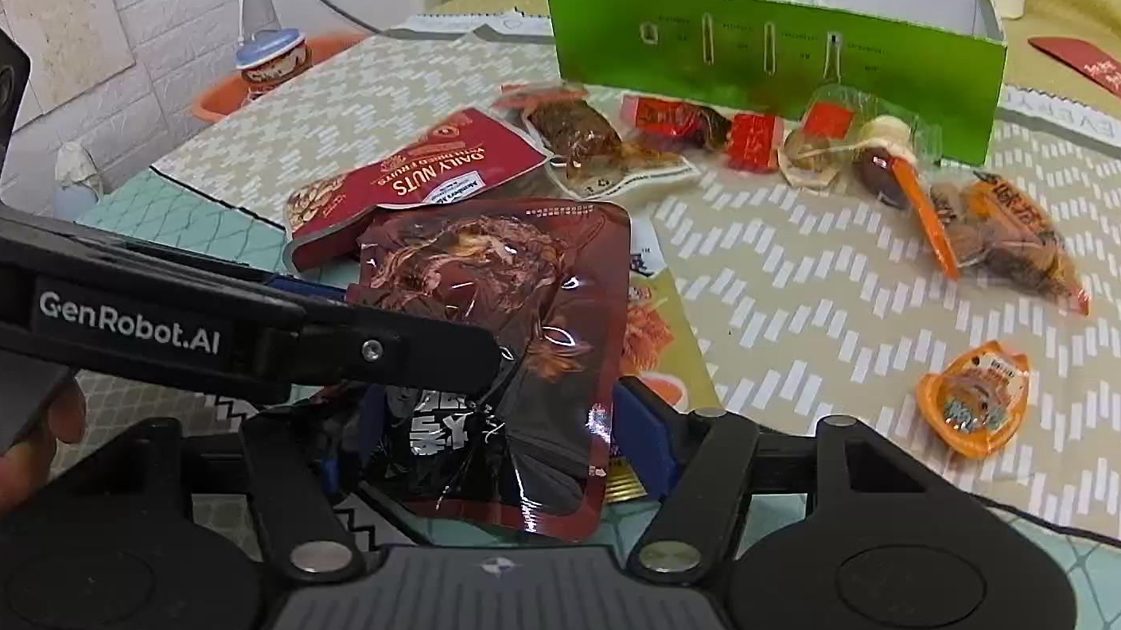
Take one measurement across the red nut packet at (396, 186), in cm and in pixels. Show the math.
True size ≈ 12.7 cm
Edge pixels: (290, 236), (516, 131)
Size in pixels = √((516 - 290)² + (236 - 131)²) = 249 px
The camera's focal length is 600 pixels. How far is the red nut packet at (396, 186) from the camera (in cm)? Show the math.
Distance = focal length · true size / size in pixels = 600 · 12.7 / 249 = 30.6 cm
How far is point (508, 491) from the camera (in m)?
0.13
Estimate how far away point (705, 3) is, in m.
0.29
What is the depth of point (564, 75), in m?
0.39
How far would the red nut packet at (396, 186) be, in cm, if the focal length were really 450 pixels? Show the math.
Distance = focal length · true size / size in pixels = 450 · 12.7 / 249 = 23.0 cm
